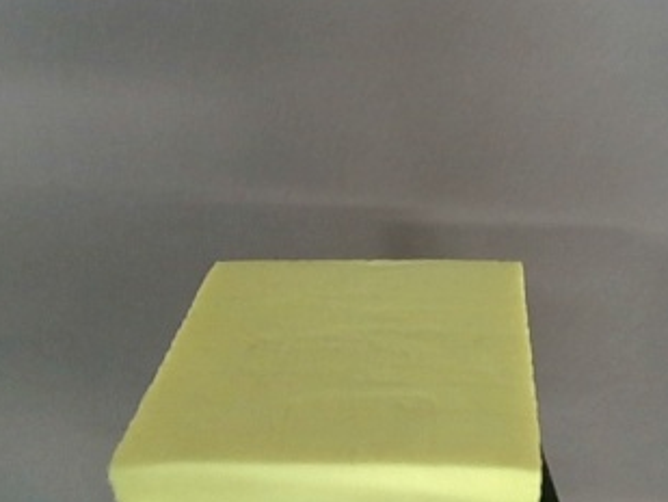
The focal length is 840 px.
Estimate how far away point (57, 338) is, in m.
0.244
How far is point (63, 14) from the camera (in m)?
0.217
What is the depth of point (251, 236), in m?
0.223
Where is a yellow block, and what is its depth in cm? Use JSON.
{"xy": [327, 468], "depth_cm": 11.9}
